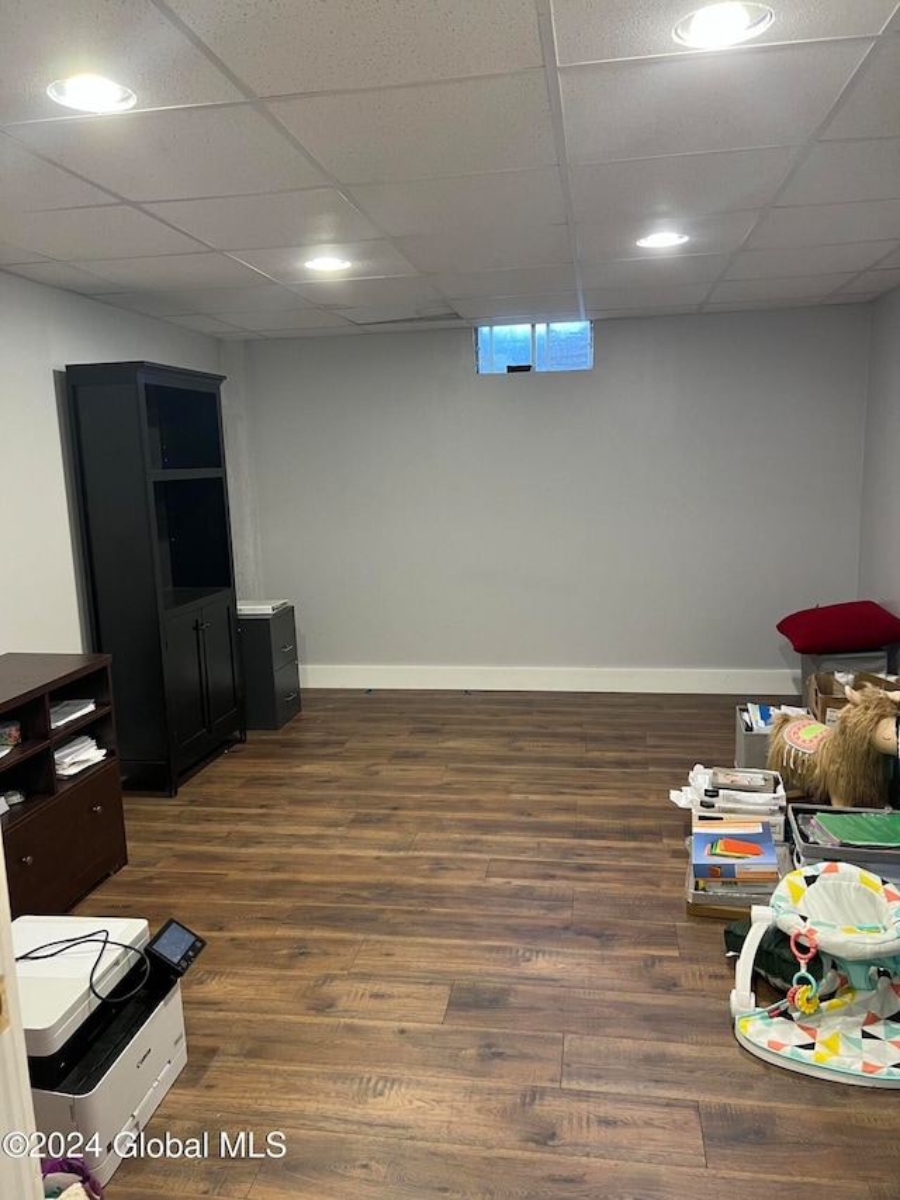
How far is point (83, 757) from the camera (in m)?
3.296
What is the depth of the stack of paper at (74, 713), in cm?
332.3
